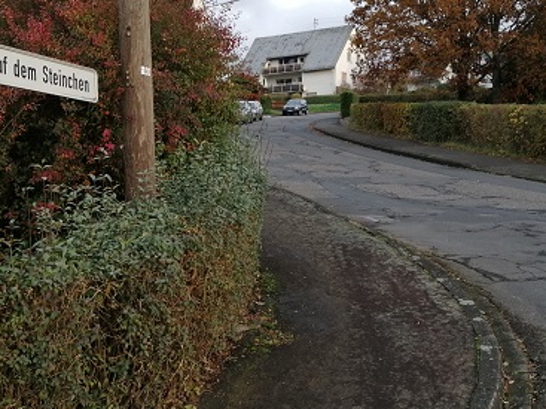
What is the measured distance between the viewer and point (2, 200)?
707 cm

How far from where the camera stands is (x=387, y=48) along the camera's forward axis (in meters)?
27.9

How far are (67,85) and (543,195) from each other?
12020 mm

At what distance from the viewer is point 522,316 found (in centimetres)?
684

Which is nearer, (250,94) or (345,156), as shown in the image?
(250,94)

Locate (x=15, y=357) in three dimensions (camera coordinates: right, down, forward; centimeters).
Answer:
(-114, 68, 346)

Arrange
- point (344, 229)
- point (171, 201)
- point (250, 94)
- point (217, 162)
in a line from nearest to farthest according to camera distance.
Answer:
point (171, 201)
point (217, 162)
point (250, 94)
point (344, 229)

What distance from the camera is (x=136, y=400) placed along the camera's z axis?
4234mm

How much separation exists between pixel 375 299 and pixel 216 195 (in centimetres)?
236

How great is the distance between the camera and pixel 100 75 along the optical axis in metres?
6.62

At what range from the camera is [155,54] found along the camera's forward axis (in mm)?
7250

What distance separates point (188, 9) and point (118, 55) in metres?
1.26

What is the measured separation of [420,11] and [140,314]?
24.4 metres

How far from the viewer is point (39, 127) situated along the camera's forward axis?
685cm

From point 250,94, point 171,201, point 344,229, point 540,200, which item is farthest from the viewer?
point 540,200

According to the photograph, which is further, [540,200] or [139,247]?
[540,200]

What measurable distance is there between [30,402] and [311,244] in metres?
6.05

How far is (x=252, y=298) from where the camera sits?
6.70 metres

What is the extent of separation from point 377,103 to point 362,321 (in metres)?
26.6

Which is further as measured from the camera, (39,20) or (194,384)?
(39,20)

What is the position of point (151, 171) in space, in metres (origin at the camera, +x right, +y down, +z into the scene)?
(-0.88, -0.24, 5.66)

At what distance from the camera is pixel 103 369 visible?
3.99 meters

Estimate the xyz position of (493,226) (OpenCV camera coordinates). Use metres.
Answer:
(3.15, 0.32, 11.12)
